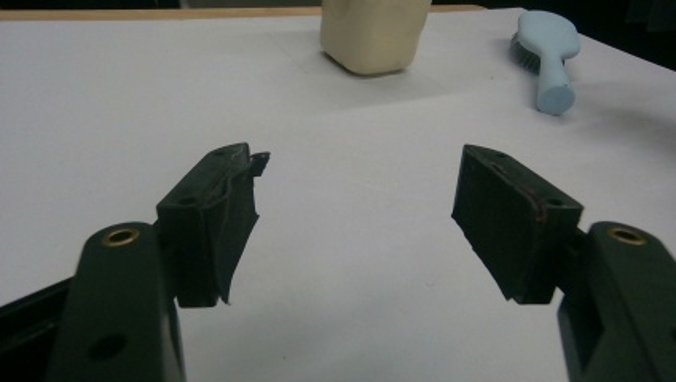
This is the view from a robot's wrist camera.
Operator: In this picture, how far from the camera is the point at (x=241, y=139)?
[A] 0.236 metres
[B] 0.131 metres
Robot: A
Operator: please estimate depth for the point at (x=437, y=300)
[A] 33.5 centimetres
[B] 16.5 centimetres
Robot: B
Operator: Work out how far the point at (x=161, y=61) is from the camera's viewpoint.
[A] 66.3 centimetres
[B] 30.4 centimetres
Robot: B
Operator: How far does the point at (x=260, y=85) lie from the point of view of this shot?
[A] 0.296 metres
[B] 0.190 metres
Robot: A
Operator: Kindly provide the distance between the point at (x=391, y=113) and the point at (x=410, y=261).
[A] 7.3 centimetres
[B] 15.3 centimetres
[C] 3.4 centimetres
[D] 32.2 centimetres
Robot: B
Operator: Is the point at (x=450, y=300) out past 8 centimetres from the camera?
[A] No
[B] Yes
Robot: B
